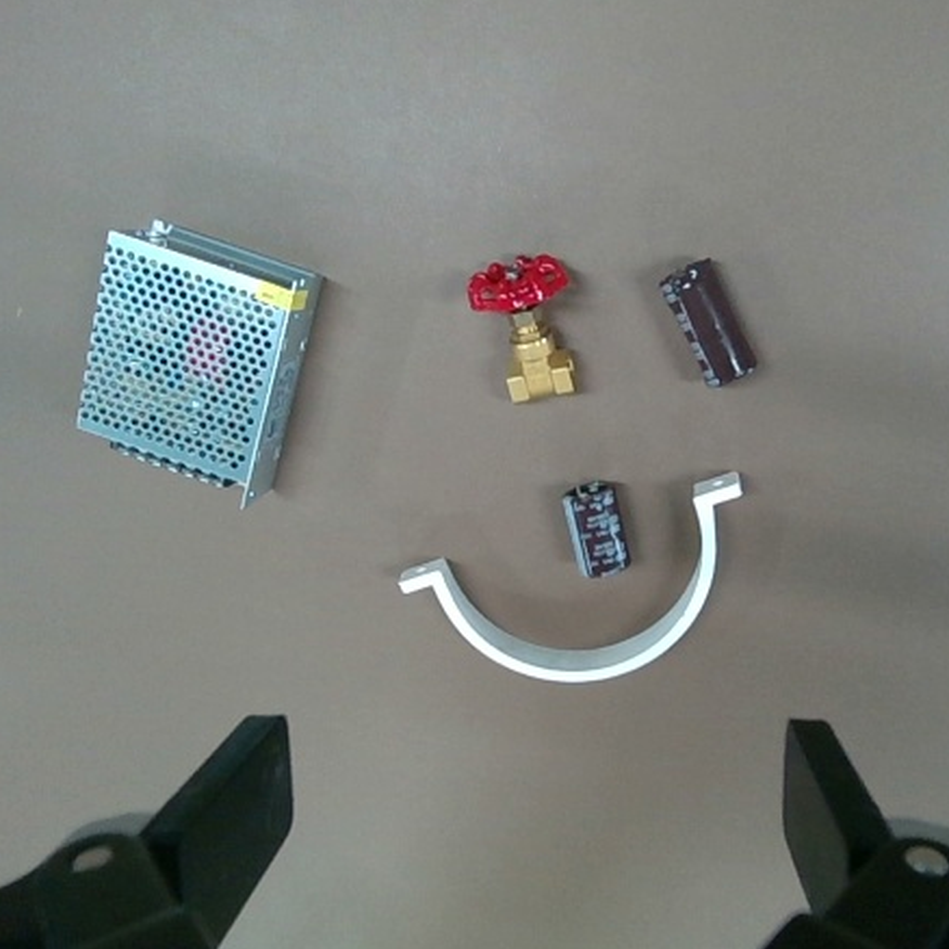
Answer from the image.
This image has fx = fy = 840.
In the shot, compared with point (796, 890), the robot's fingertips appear higher.
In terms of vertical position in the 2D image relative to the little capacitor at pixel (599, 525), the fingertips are further down.
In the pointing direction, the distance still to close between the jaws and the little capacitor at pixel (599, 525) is 29 centimeters.
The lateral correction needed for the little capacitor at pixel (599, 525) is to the right.
